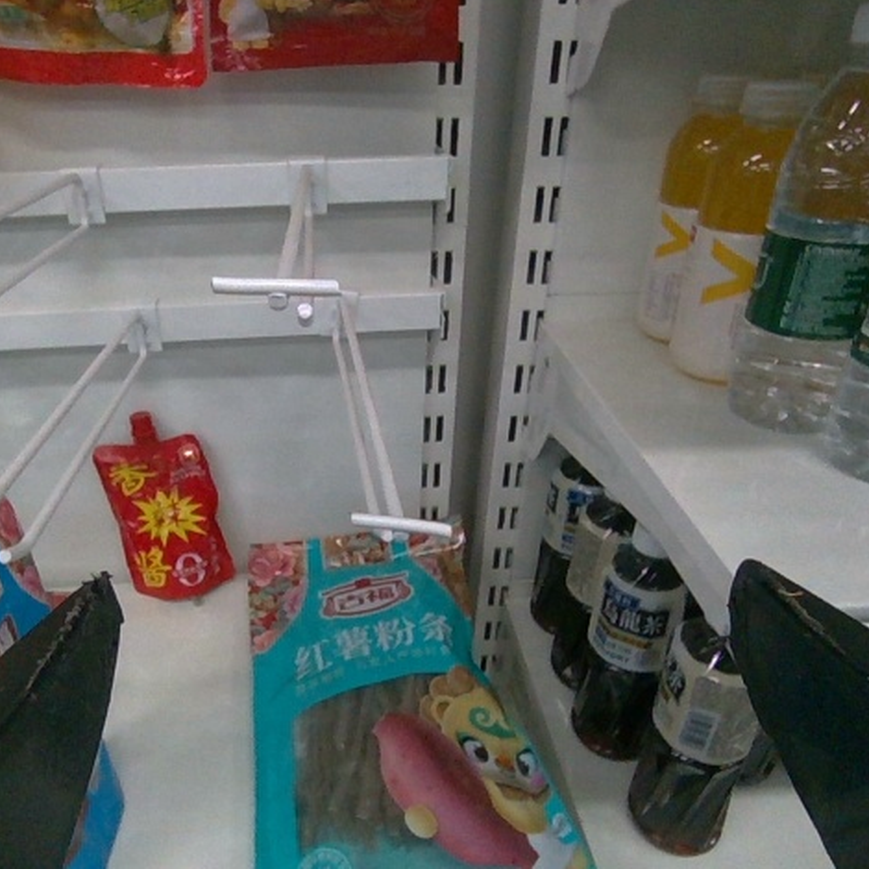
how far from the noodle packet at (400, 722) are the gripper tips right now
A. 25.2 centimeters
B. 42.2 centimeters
B
